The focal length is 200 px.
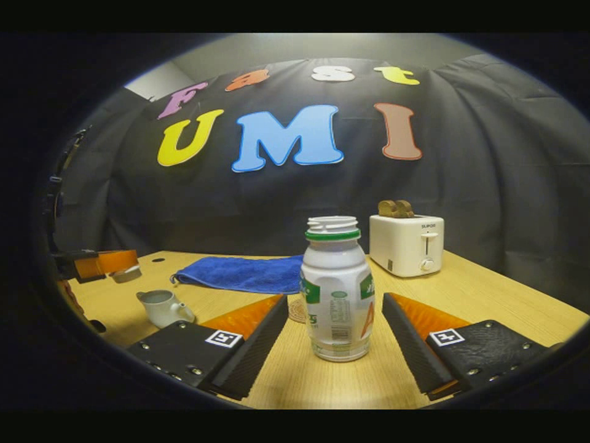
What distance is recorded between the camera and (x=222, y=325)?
92mm

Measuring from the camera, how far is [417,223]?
325 mm

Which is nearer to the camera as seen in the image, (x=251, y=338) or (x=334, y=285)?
(x=251, y=338)

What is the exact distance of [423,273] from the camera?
1.085ft

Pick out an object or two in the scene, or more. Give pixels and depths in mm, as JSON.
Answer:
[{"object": "counter", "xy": [482, 301], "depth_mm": 186}]

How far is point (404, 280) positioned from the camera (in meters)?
0.335

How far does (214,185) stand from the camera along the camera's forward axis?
65.0 centimetres

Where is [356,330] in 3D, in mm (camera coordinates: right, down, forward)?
(49, 100, 137)

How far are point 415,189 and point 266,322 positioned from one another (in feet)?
1.976

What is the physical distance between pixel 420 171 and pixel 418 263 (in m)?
0.364

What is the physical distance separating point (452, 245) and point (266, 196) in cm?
62.7

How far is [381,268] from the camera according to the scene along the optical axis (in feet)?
1.393

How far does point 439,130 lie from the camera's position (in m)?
0.496

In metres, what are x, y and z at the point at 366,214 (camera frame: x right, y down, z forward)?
(0.209, -0.027, 0.567)

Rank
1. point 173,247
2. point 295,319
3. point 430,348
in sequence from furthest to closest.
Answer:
point 173,247, point 295,319, point 430,348

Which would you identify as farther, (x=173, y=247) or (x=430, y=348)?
(x=173, y=247)

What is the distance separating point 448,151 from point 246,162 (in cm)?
66.6

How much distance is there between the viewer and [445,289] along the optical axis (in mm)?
263
